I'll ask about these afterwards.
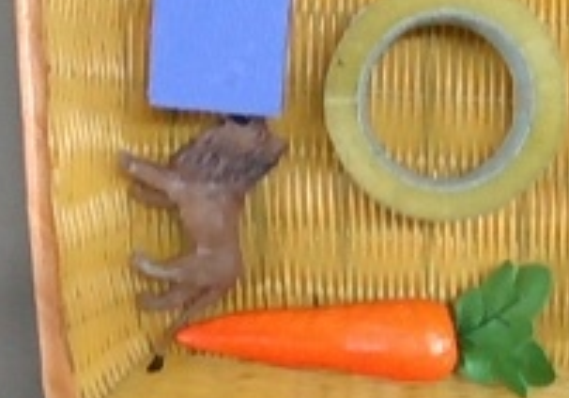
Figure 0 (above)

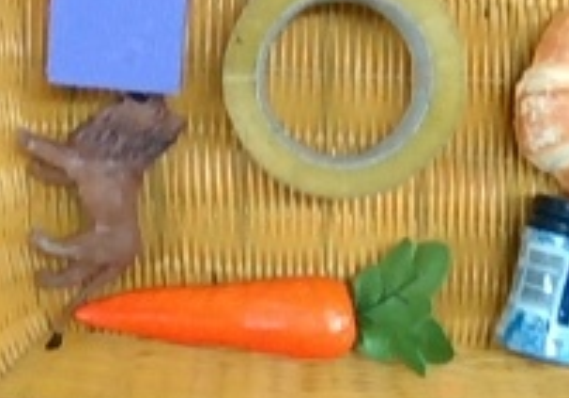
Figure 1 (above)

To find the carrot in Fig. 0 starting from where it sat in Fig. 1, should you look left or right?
Right.
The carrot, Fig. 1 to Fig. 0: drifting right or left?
Right.
